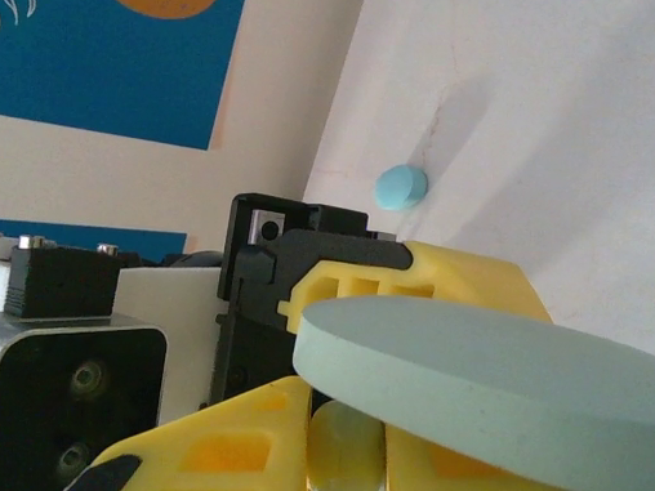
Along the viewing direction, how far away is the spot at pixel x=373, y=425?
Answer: 8.8 cm
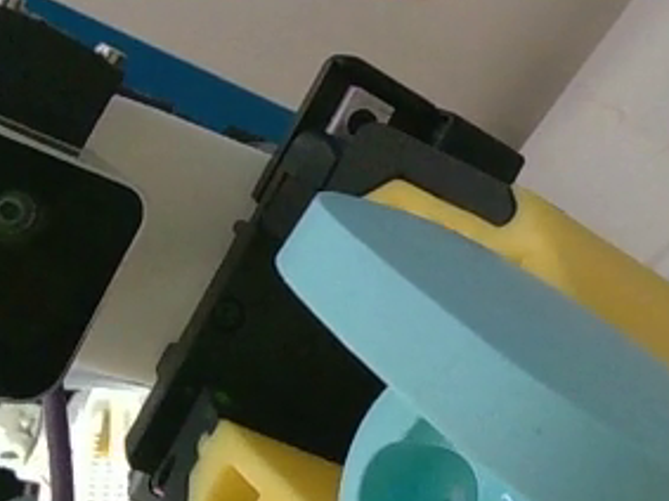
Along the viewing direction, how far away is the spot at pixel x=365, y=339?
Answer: 7.9 cm
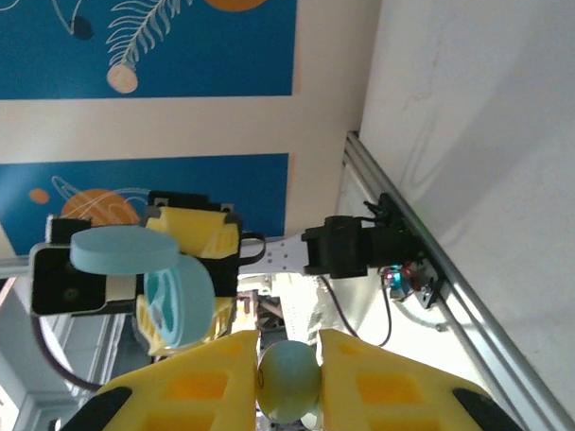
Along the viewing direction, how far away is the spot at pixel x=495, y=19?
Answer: 35.6 cm
